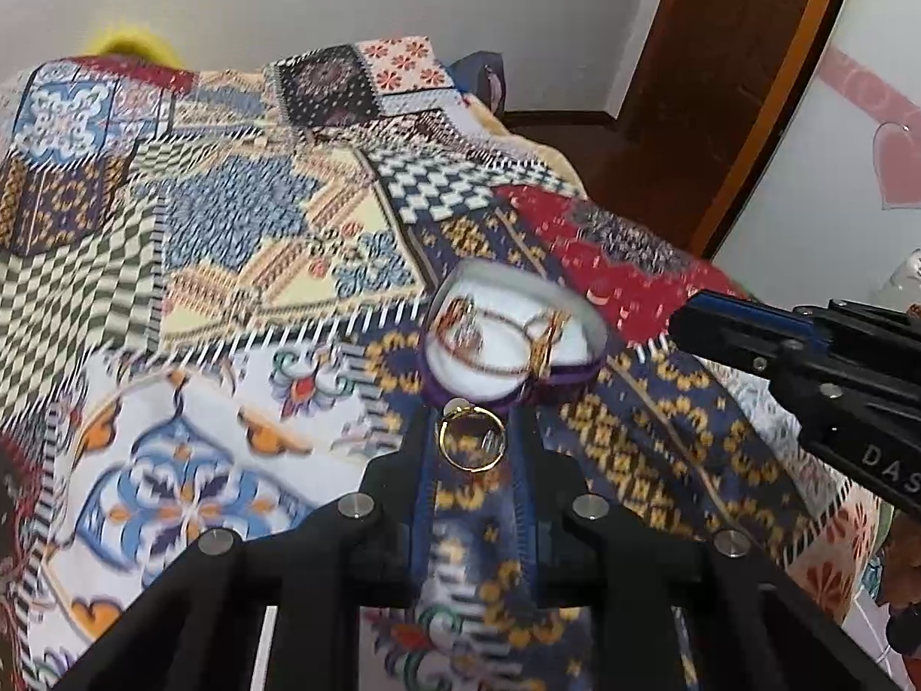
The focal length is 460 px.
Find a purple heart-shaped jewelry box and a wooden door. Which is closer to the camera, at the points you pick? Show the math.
Purple heart-shaped jewelry box: at (513, 337), depth ≈ 24.3 cm
Wooden door: at (747, 13), depth ≈ 131.1 cm
Depths: 24.3 < 131.1
Closer to the camera: purple heart-shaped jewelry box
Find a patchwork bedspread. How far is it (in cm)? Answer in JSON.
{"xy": [190, 239], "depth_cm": 27.4}
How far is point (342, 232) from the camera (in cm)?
30.6
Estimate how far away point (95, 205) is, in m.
0.33
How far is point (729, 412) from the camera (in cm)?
23.7
